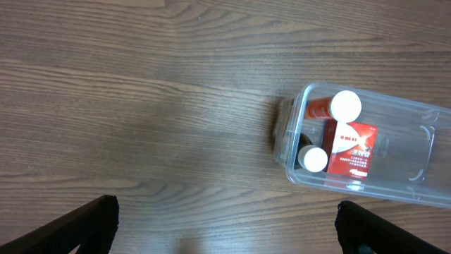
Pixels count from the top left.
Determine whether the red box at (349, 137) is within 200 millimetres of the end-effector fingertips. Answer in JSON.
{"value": false}

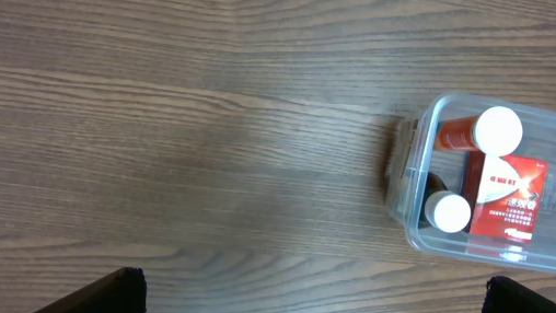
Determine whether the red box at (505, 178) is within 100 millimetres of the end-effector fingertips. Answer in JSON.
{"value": false}

